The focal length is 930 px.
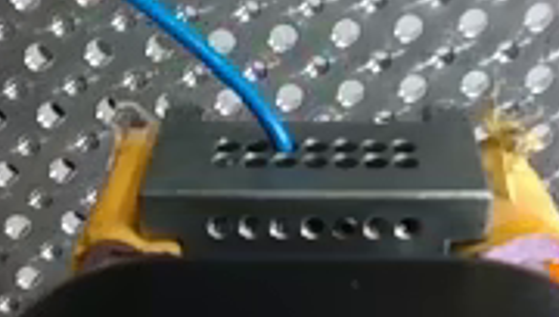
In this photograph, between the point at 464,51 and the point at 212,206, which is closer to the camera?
the point at 212,206

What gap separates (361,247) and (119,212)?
32 mm

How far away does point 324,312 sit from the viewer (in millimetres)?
80

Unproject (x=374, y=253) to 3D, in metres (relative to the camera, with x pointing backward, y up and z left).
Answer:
(-0.117, -0.012, -0.012)

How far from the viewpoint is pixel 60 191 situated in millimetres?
325

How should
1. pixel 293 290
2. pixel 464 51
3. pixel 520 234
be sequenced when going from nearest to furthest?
pixel 293 290
pixel 520 234
pixel 464 51

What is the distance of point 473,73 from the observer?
0.295 metres

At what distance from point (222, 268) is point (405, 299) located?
0.017 m

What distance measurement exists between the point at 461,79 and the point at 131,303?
0.747 ft

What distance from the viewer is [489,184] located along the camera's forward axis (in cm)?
11.4

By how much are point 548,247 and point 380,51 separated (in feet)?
0.603

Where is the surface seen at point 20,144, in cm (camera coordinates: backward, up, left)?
(-32.0, 0.5, 8.8)

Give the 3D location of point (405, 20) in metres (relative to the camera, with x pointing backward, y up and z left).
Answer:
(-0.289, 0.043, -0.040)

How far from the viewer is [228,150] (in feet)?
0.404

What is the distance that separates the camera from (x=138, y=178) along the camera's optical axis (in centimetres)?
12.7

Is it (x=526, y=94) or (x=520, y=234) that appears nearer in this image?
(x=520, y=234)

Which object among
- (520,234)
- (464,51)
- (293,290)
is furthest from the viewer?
(464,51)

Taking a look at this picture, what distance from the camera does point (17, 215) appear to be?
0.333 metres

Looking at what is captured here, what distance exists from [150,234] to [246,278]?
0.037 m

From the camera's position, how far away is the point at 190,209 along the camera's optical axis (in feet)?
0.381

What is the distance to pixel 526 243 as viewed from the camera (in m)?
0.114

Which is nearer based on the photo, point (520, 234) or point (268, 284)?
point (268, 284)

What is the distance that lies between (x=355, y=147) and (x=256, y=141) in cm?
1.3
